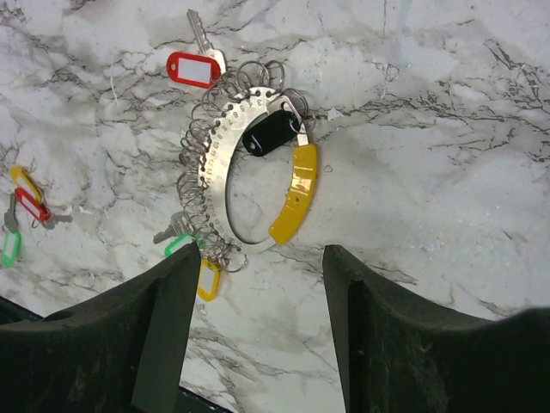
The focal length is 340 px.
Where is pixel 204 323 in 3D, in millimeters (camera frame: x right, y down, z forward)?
(-70, 112, 328)

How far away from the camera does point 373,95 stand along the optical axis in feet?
0.70

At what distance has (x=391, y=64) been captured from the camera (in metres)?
0.20

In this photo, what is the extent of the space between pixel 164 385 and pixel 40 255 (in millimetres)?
390

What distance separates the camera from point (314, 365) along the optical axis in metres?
0.29

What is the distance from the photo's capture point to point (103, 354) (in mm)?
65

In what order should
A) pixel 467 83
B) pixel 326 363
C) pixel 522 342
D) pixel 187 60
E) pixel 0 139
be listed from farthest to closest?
pixel 0 139, pixel 326 363, pixel 187 60, pixel 467 83, pixel 522 342

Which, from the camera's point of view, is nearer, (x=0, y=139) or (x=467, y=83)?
(x=467, y=83)

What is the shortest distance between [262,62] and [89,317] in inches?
8.17

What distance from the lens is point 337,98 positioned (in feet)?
0.73

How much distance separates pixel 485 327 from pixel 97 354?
0.212ft

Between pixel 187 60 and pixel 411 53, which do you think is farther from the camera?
pixel 187 60

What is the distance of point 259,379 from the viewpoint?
0.32m

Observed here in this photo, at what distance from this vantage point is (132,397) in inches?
3.11

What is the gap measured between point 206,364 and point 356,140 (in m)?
0.27

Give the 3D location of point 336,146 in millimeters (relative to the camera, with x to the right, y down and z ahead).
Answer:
(41, -42, 231)

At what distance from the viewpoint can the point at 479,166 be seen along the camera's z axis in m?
0.20

